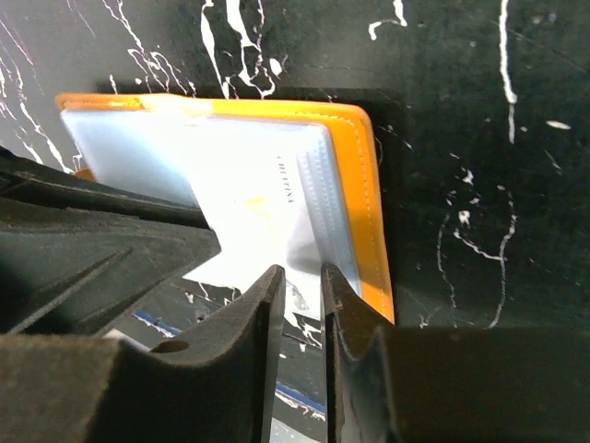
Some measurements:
In this photo, of the surface at x=219, y=319 and the surface at x=50, y=113, the one closer to the camera is the surface at x=219, y=319.
The real-world distance between the surface at x=219, y=319 and the surface at x=333, y=293 is approximately 3.4 centimeters.
Straight-line distance, the surface at x=289, y=300 to the surface at x=50, y=113: 17.0 centimeters.
